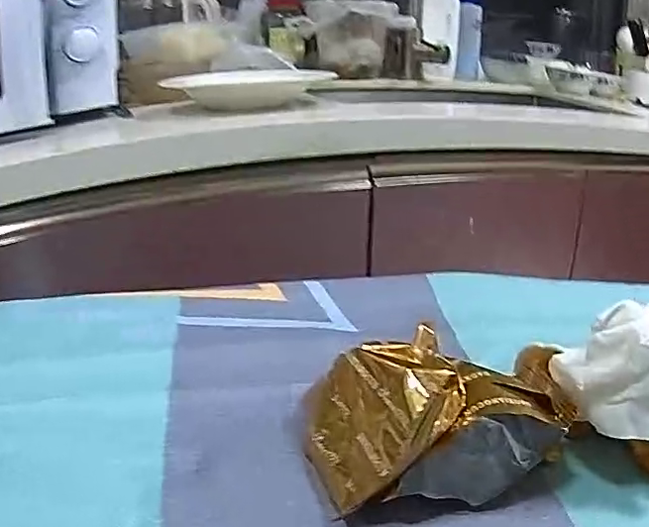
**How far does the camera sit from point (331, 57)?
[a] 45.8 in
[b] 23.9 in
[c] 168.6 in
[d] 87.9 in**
[a] 45.8 in

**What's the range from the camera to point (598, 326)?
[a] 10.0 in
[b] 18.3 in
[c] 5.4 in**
[a] 10.0 in

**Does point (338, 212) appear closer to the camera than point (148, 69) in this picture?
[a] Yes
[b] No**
[a] Yes

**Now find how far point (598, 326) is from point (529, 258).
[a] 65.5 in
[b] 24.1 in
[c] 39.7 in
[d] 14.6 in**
[b] 24.1 in

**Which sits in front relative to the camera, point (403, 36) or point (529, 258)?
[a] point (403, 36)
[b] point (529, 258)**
[b] point (529, 258)

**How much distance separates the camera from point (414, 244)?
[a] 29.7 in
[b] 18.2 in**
[a] 29.7 in

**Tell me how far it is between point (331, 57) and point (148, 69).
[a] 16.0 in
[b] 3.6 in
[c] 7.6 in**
[a] 16.0 in

